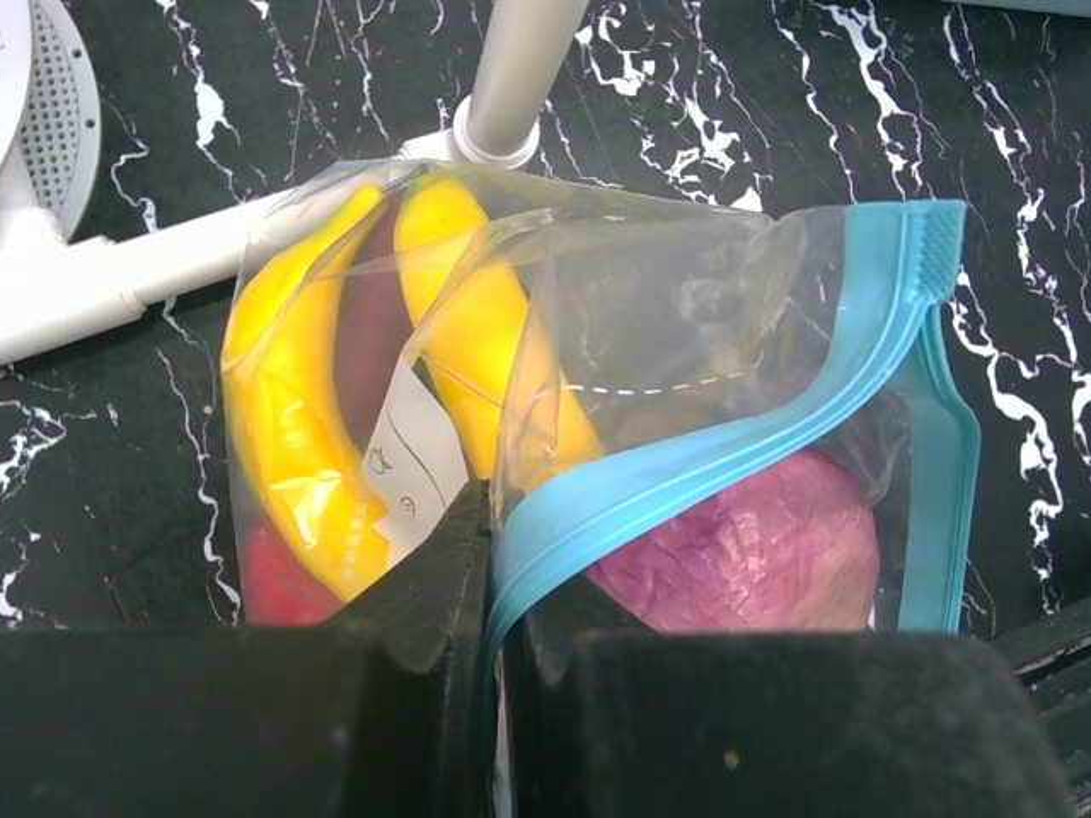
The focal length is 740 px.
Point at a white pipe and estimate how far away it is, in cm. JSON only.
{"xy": [505, 137], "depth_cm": 26.6}
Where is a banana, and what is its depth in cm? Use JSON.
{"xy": [299, 459], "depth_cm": 20.3}
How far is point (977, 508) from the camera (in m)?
0.367
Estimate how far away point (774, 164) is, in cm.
35.8
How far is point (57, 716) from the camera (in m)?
0.030
